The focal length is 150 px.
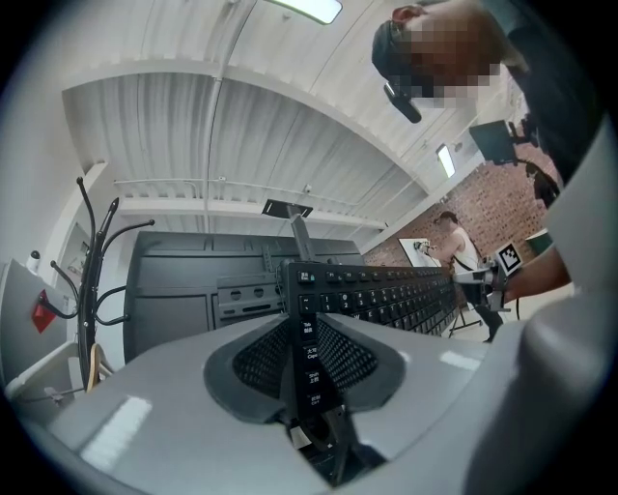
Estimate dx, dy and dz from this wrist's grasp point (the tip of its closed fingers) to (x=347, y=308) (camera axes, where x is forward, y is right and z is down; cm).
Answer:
(1.5, 2.9, 0.4)

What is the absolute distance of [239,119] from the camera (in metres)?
1.034

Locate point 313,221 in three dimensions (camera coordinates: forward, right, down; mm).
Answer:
(2630, 119, -444)

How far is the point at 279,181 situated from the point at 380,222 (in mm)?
3195

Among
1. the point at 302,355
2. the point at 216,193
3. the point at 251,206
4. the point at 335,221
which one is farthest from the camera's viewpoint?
the point at 335,221

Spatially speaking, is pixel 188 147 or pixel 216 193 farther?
pixel 216 193

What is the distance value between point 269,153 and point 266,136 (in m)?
0.201

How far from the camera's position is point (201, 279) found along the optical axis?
403mm

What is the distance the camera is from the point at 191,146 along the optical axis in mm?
1063

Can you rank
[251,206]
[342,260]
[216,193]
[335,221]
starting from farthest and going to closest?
[335,221], [251,206], [216,193], [342,260]

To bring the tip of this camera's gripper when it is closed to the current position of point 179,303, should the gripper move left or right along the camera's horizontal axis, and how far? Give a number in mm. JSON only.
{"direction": "left", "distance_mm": 386}

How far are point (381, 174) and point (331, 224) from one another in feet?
4.657

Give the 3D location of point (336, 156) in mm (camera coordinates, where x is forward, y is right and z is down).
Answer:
(1718, 390, -1182)

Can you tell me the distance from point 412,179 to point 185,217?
13.308ft

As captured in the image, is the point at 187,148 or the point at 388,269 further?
the point at 187,148

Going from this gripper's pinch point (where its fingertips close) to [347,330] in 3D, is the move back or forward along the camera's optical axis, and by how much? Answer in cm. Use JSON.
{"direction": "back", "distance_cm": 2.5}

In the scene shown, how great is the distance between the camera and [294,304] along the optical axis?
0.381ft

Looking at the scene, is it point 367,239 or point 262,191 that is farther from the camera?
point 367,239

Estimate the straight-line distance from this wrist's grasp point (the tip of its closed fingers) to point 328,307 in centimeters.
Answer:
1.6

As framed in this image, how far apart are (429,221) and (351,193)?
2325mm

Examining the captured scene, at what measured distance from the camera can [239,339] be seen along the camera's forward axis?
6.9 centimetres

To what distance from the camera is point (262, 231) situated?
2710 mm

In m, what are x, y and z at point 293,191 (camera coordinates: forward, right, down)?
(2.092, -0.204, -0.810)

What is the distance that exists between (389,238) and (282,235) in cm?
310.1

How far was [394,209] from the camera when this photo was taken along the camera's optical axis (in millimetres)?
3417

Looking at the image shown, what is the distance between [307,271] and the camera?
0.128m

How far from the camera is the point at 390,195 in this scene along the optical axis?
9.289ft
